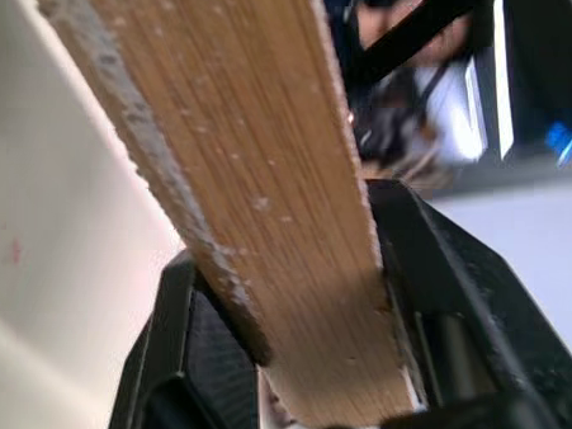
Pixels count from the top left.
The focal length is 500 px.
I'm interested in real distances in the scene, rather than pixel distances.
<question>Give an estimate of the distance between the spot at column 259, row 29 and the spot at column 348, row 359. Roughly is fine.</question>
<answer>Straight line: 2 in.</answer>
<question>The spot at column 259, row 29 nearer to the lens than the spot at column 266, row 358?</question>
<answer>yes</answer>
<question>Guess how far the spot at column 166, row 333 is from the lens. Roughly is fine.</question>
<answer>It's 3 in away.</answer>
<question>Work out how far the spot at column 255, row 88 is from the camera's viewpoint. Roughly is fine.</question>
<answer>It's 2 in away.</answer>
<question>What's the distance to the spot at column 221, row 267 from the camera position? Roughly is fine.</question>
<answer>3 in from the camera.</answer>
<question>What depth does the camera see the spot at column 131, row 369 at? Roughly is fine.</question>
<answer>About 3 in from the camera.</answer>
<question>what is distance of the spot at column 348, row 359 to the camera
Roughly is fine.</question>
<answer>Roughly 3 in from the viewpoint.</answer>
